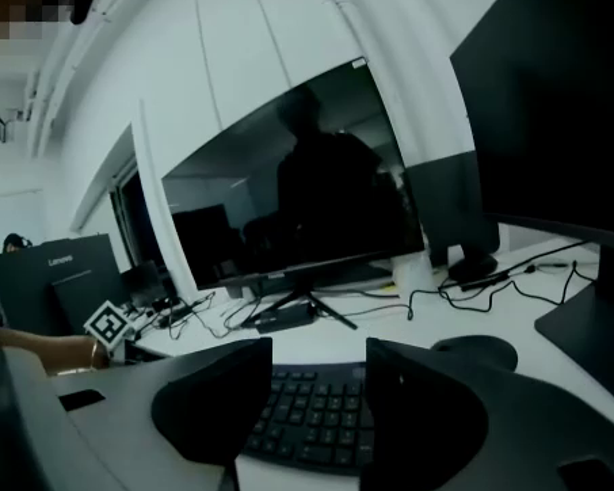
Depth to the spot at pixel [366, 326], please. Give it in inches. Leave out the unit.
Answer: 13.7
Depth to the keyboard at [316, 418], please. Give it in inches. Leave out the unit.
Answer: 7.2
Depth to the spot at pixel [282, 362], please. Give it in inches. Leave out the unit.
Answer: 12.7
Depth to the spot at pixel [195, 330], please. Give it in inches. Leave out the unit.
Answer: 21.7
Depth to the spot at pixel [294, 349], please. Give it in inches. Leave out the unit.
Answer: 13.9
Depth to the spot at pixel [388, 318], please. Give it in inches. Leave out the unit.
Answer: 13.6
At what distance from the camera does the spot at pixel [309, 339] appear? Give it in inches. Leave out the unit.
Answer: 14.4
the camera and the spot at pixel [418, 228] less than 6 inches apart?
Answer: no
